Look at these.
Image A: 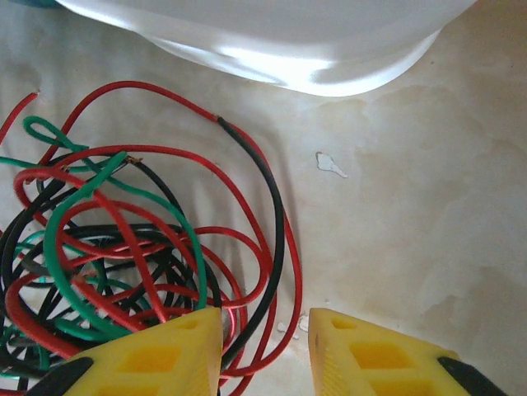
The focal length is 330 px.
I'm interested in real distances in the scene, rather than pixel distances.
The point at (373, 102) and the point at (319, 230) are 6.0 cm apart.
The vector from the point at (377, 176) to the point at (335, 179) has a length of 1.8 cm.
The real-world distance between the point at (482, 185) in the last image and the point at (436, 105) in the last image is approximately 3.7 cm.
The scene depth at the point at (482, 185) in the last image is 12.6 cm.
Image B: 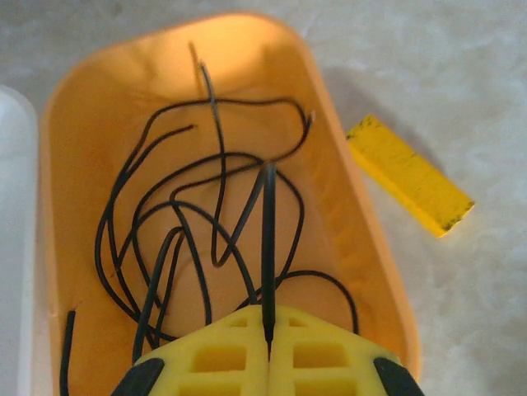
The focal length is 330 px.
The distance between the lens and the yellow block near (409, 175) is 20.9 cm.
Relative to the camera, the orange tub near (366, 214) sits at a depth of 15.3 cm.
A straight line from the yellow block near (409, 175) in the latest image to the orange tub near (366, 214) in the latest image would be 7.6 cm long.
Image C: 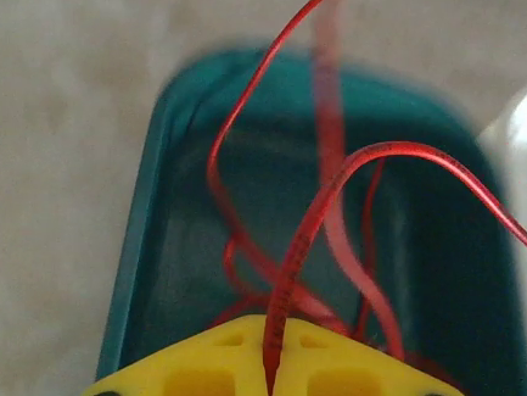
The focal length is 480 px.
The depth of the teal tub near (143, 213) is 16.4 cm.
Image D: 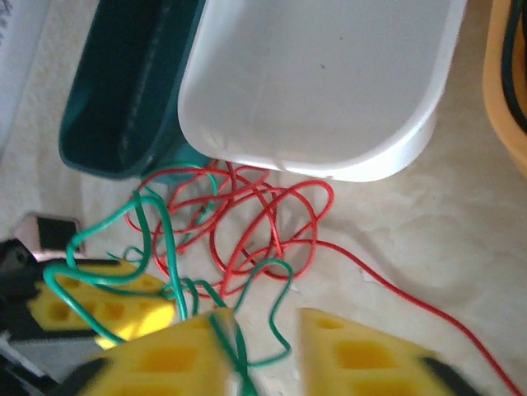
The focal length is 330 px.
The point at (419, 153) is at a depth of 18.2 cm.
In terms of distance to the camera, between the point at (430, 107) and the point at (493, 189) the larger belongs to the point at (493, 189).
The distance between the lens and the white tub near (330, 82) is 23.1 cm.
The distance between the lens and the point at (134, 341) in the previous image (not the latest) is 20.2 cm.
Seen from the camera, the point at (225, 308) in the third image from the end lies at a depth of 20.7 cm.
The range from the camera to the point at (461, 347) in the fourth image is 16.1 cm.
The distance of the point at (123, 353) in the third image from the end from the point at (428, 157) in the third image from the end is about 23.4 cm.
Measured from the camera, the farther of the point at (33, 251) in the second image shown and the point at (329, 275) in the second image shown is the point at (329, 275) in the second image shown.
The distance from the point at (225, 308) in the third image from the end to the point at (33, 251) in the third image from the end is 11.1 cm.
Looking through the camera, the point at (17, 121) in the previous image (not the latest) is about 22.6 cm away.
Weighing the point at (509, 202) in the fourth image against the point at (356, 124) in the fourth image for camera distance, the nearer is the point at (509, 202) in the fourth image.
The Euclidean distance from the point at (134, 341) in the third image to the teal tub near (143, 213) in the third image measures 6.8 cm.
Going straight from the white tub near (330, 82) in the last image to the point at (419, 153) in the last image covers 8.6 cm.
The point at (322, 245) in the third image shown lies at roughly 25.0 cm from the camera.
